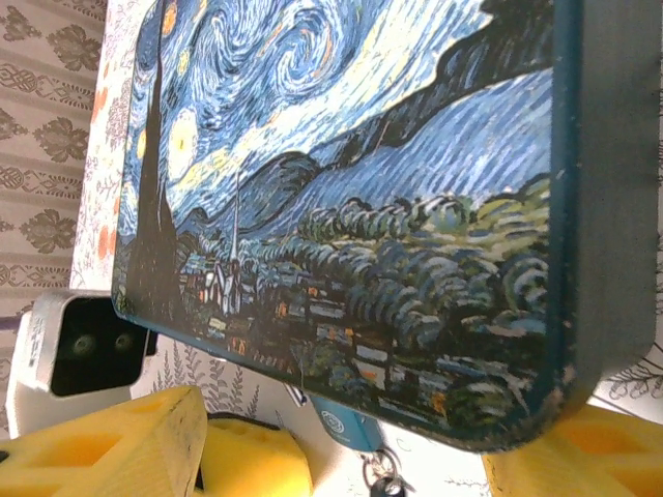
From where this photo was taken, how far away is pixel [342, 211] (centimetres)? 7.3 centimetres.
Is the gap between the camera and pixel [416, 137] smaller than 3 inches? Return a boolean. True
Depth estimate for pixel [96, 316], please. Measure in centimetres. 16.8 centimetres.
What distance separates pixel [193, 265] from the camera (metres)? 0.114 metres.
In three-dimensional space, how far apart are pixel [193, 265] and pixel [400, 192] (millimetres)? 72 millimetres.
